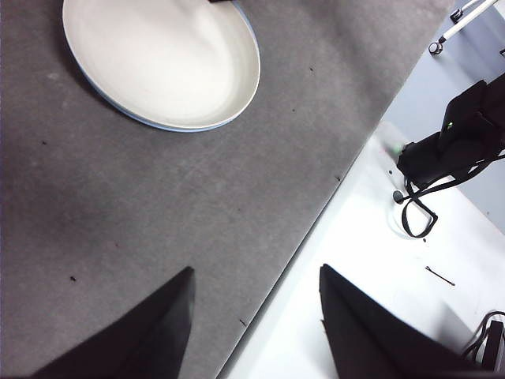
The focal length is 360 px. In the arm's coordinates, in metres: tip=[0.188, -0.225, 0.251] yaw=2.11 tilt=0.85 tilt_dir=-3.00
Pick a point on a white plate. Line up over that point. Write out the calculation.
White plate: pixel (174, 62)
Spot straight below the gripper: (156, 319)
Offset right in the picture ≈ -0.010 m, after correcting for the viewing angle (in raw pixels, the point is right of the landing spot)
Offset up in the picture ≈ 0.269 m
Picture right, in the arm's axes = (cos(yaw), sin(yaw)) = (cos(2.11), sin(2.11)) = (-0.513, 0.858)
Picture up, in the arm's axes = (-sin(yaw), cos(yaw)) = (-0.858, -0.513)
Move = offset right * picture right + offset up * picture up = -0.010 * (-0.513, 0.858) + 0.269 * (-0.858, -0.513) = (-0.226, -0.147) m
New position = tip + move = (0.188, -0.225) + (-0.226, -0.147) = (-0.038, -0.372) m
Length of the move = sqrt((-0.226)^2 + (-0.147)^2) = 0.270 m
Already lined up (within 0.02 m)? 0.270 >= 0.02, so no
